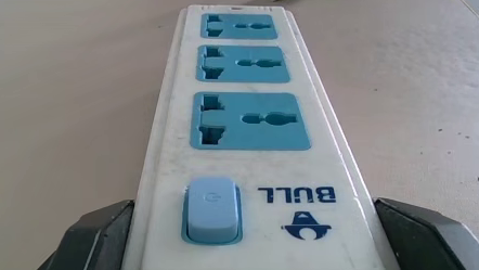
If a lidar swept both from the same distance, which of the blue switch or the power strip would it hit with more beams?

The power strip.

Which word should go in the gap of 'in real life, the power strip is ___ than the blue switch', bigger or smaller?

Bigger.

